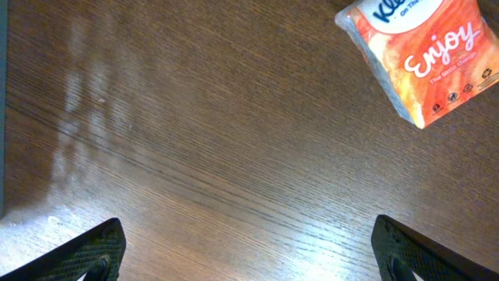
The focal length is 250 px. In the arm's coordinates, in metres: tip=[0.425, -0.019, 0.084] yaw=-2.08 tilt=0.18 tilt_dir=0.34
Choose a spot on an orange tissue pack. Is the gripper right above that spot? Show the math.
Orange tissue pack: pixel (426, 54)
Spot straight below the gripper: (267, 146)
Offset right in the picture ≈ 0.076 m
Offset up in the picture ≈ 0.063 m
Picture right, in the arm's axes = (cos(yaw), sin(yaw)) = (cos(-2.08), sin(-2.08)) = (-0.487, -0.873)
Picture up, in the arm's axes = (-sin(yaw), cos(yaw)) = (0.873, -0.487)
Move = offset right × picture right + offset up × picture up = 0.076 × (-0.487, -0.873) + 0.063 × (0.873, -0.487) = (0.018, -0.097) m
Goal = tip + move = (0.425, -0.019) + (0.018, -0.097) = (0.443, -0.116) m
Distance to move = √(0.018² + (-0.097)²) = 0.099 m
Lined up (within 0.02 m)? 0.099 ≥ 0.02, so no
